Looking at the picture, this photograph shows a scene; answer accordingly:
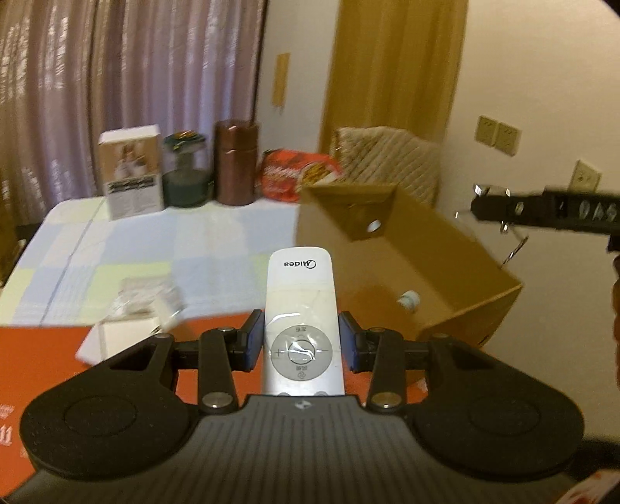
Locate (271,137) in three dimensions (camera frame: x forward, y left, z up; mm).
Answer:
(1183, 135, 470)

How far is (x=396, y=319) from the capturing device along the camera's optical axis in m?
0.277

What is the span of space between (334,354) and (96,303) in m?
0.410

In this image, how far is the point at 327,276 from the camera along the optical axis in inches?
6.55

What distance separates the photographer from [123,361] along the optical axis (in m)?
0.073

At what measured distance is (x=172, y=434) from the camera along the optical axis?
46 millimetres

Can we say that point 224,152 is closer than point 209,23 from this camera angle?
Yes

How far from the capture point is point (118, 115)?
112.3 centimetres

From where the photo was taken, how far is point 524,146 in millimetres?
646

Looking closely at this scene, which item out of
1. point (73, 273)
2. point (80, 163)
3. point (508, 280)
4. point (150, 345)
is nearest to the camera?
point (150, 345)

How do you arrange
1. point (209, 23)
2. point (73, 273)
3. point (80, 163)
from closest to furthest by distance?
1. point (73, 273)
2. point (209, 23)
3. point (80, 163)

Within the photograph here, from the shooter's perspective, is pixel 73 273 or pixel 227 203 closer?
pixel 73 273

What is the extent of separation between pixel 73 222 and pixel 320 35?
836 millimetres

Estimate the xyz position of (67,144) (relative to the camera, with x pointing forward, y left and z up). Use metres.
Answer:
(1.083, 1.253, 0.543)

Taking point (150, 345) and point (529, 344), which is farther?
point (529, 344)

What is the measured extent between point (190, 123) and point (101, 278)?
116.4 cm

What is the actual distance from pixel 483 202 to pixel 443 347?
4.08 inches

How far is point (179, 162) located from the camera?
0.581m

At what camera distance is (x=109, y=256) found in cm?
45.6

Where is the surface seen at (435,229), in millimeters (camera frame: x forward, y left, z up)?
(479, -235, 32)

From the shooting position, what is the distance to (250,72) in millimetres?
1280

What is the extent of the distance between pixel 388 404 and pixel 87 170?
1.697m

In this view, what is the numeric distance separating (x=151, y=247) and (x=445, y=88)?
1.020 metres
